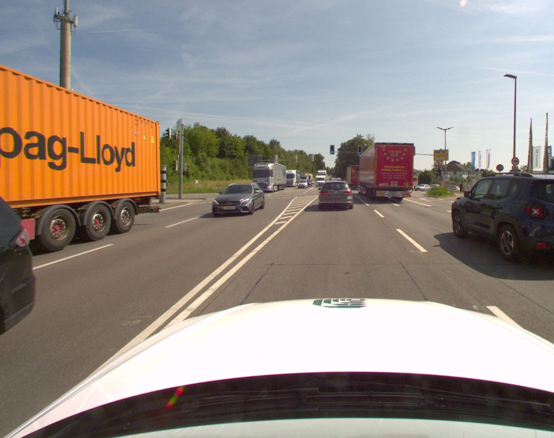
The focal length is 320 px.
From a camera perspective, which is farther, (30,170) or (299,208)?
(299,208)

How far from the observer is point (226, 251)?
7.64m

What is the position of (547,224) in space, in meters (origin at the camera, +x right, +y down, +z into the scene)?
(4.28, 0.12, 4.49)

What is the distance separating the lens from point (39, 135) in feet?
27.1

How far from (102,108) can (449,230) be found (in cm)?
1092

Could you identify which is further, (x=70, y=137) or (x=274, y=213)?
(x=274, y=213)

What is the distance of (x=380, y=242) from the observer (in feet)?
24.6

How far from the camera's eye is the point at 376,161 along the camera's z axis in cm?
1964

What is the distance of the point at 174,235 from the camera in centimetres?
1062

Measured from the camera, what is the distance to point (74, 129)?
30.4 feet

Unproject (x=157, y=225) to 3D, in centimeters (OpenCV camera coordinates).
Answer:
(-436, 17, 1341)

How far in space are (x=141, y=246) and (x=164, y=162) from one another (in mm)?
5944

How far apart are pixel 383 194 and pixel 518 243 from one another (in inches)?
617

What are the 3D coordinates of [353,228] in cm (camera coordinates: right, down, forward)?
(241, 30, 981)

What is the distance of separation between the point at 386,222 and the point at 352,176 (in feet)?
132

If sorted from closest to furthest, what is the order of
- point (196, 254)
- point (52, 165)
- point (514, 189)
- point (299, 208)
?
point (514, 189) < point (196, 254) < point (52, 165) < point (299, 208)

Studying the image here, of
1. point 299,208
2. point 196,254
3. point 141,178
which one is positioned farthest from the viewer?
point 299,208

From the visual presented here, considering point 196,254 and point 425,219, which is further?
point 425,219

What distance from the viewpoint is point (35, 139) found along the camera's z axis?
26.7ft

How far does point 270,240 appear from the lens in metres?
8.48

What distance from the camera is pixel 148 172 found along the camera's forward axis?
13022mm

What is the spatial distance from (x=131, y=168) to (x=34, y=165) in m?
3.80

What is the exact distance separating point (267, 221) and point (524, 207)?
8979mm
